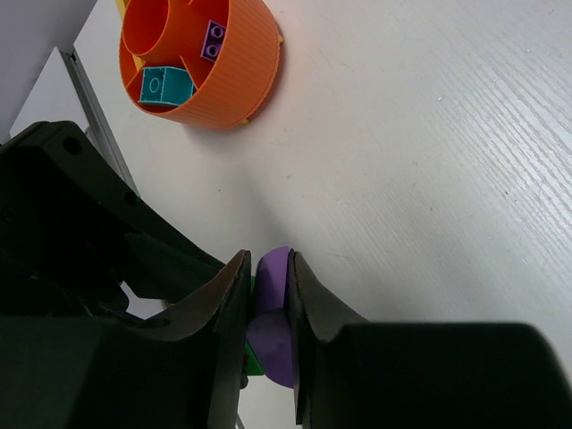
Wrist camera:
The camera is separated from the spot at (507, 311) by 25.5 cm.
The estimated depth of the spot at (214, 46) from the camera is 30.1 cm.
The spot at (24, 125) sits 66.4 cm from the camera.
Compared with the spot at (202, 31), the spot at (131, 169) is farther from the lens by 19.1 cm.
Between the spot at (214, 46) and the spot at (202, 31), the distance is 1.9 cm.
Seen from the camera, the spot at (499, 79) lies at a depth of 25.9 cm.
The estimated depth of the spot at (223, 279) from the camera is 10.8 cm.
